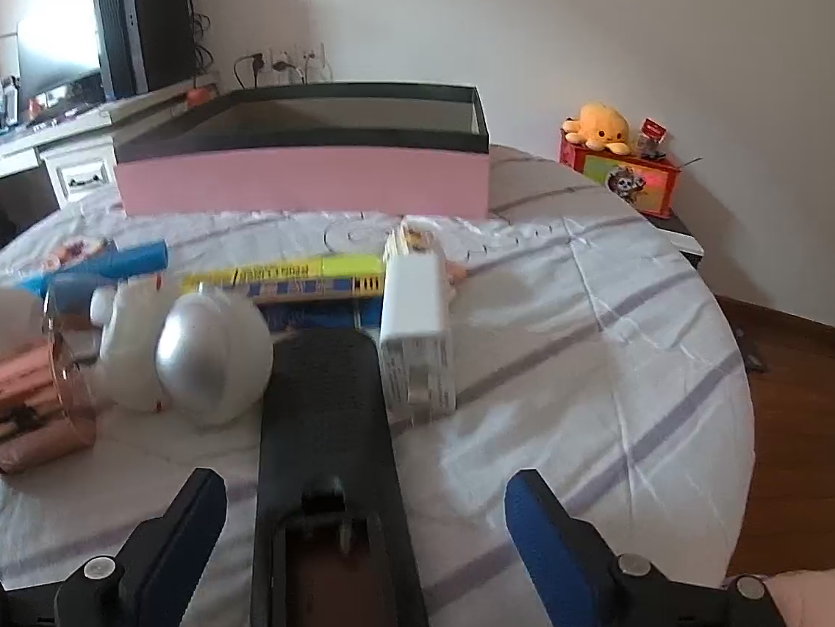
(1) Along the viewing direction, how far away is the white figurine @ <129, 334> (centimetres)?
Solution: 14
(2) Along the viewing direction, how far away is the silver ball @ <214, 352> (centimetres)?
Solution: 14
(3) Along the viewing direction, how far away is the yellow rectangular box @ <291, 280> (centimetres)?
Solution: 20
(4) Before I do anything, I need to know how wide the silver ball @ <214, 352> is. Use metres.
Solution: 0.04
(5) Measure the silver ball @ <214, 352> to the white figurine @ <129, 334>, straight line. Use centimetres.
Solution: 3
